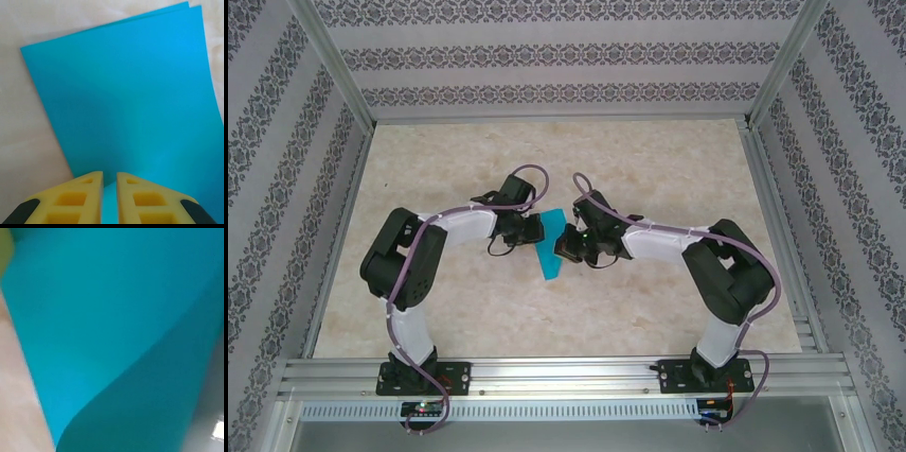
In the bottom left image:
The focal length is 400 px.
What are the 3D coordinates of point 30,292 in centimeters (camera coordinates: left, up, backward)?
(2.8, 1.6, -13.3)

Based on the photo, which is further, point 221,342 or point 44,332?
point 44,332

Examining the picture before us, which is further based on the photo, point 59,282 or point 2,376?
point 2,376

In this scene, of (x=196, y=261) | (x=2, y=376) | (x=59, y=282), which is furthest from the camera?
(x=2, y=376)

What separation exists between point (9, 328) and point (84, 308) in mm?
37

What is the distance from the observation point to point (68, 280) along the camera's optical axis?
0.123 metres

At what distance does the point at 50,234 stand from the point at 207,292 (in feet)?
0.169

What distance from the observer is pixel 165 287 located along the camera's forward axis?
0.106 m

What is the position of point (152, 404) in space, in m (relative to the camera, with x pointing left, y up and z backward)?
(-0.011, -0.018, -0.114)

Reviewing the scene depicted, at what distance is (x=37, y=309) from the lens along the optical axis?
0.133 m

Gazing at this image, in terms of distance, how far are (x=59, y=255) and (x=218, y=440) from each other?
0.229 ft

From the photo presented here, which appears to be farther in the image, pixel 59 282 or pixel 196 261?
pixel 59 282

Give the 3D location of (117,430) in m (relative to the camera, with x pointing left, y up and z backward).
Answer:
(-0.001, -0.027, -0.119)

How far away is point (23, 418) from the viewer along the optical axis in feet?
0.503

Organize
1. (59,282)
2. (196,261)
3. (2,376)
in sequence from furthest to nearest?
(2,376) → (59,282) → (196,261)

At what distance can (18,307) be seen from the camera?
138mm

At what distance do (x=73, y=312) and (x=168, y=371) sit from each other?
0.116 ft

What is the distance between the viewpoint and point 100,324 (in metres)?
0.121

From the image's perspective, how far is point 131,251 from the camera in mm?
109

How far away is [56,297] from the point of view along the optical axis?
127 mm

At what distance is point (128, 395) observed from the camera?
0.117 metres
